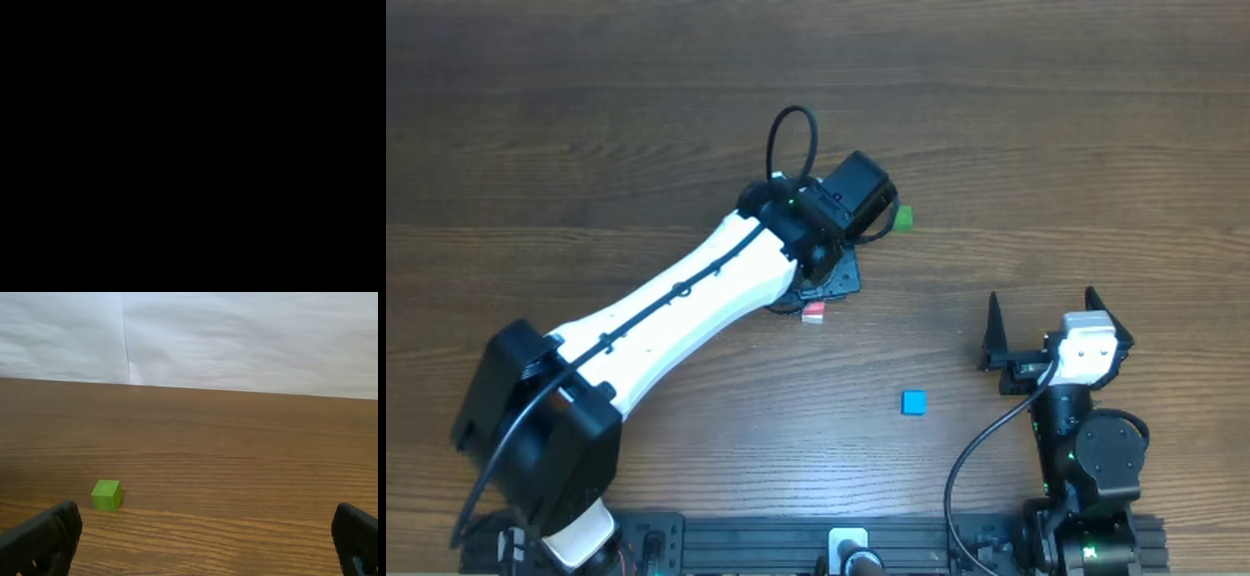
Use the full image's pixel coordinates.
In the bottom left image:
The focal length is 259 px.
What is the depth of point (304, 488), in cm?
36.0
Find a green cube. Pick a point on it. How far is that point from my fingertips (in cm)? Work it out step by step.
Where the fingertips would meet: at (205, 516), depth ≈ 9.9 cm
Green cube: at (106, 494), depth ≈ 30.2 cm
Ahead = object depth - fingertip depth = 30.2 - 9.9 = 20.3 cm
Right of the fingertips ≈ -11.6 cm
Down from the fingertips ≈ 3.7 cm
Total distance = √(ahead² + right² + down²) = √(20.3² + (-11.6)² + 3.7²) = 23.7 cm
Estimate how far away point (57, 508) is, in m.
0.088
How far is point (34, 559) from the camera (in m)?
0.074
